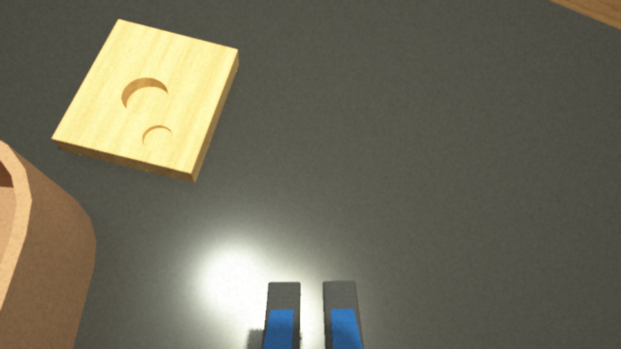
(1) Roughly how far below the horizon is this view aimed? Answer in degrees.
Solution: 66°
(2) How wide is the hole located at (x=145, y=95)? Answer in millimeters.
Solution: 32 millimeters
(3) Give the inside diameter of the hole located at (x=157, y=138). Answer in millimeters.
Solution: 21 millimeters
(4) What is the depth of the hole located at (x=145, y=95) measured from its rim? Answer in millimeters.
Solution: 12 millimeters
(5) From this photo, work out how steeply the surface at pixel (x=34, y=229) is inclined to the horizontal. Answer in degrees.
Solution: 90°
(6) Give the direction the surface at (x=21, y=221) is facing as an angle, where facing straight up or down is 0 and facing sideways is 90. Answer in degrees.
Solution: 0°
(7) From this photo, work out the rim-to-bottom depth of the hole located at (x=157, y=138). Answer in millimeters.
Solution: 4 millimeters
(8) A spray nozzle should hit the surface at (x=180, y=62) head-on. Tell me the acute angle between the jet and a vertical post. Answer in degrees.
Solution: 0°
